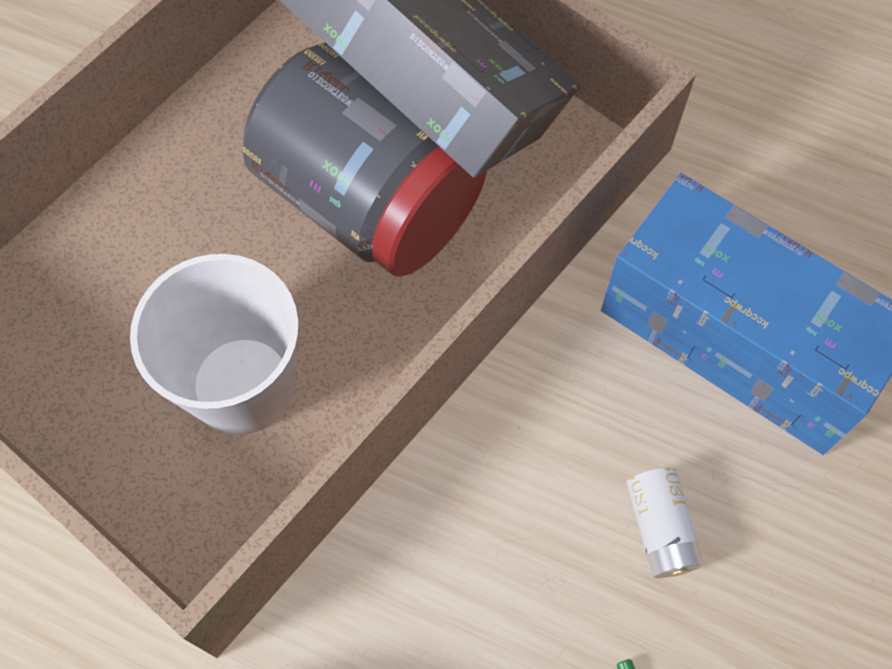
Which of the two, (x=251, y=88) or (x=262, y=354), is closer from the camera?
(x=262, y=354)

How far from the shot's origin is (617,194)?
62.4 centimetres

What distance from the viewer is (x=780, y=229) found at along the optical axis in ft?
2.113

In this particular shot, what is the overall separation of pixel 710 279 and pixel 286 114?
0.229 metres

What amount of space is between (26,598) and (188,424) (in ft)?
0.385

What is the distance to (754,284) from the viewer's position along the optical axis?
555 mm

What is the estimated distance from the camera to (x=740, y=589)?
0.567 m

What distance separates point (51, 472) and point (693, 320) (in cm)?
34.1

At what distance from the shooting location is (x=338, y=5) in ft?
1.825

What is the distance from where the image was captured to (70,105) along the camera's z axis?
2.002 ft

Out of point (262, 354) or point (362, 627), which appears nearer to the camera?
point (362, 627)

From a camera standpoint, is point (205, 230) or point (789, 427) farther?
point (205, 230)

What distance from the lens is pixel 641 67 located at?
60.8cm

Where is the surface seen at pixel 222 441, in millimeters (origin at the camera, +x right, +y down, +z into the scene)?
(-118, 57, 595)

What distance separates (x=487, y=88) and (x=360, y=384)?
0.567 ft

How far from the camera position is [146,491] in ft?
1.921

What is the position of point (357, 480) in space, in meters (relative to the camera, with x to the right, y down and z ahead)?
(-0.044, 0.072, 0.558)
